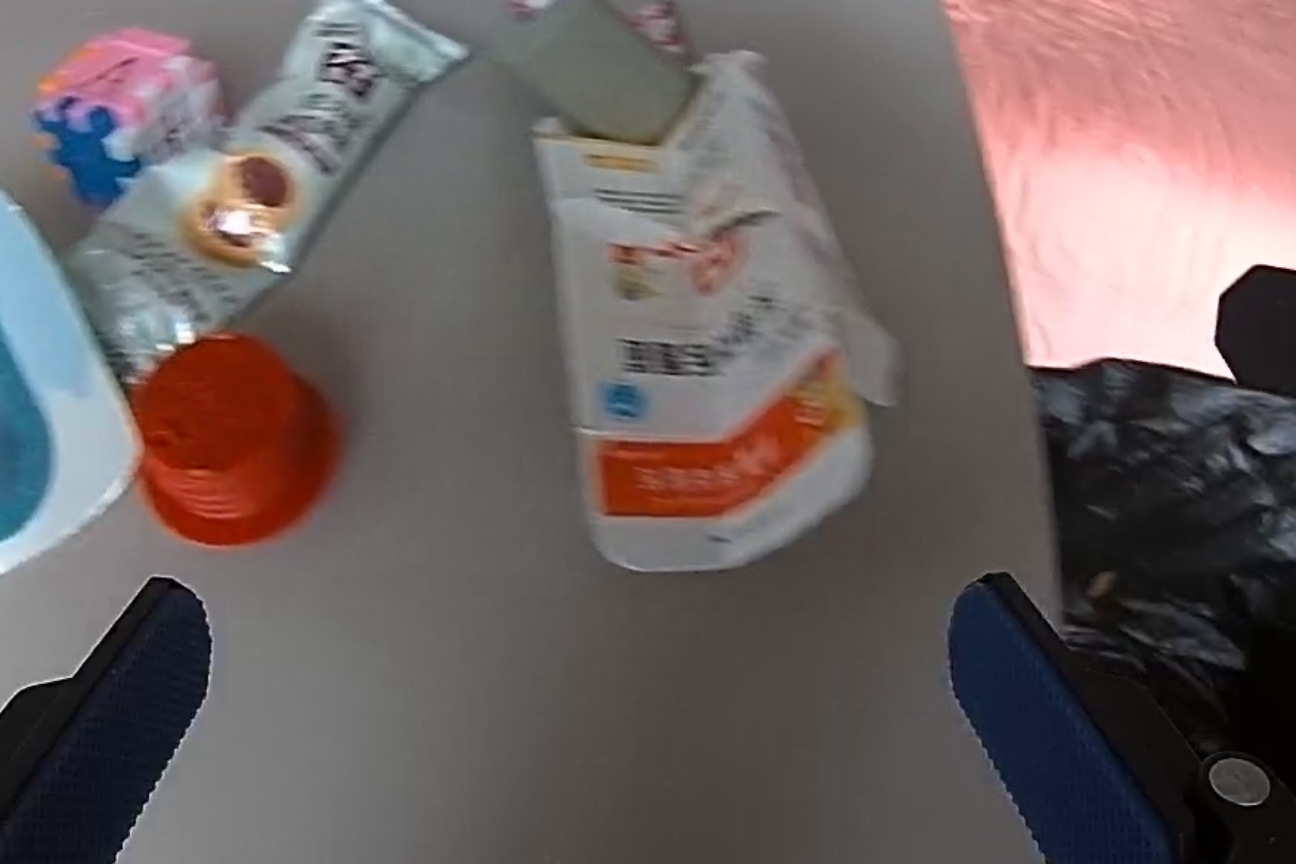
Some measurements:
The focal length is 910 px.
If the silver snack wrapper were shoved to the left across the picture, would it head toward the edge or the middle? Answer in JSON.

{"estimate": "the edge"}

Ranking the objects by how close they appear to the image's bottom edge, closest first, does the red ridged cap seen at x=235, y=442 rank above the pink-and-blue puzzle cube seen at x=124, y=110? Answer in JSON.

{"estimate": "yes"}

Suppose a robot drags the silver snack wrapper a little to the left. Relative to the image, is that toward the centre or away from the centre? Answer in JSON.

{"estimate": "away from the centre"}

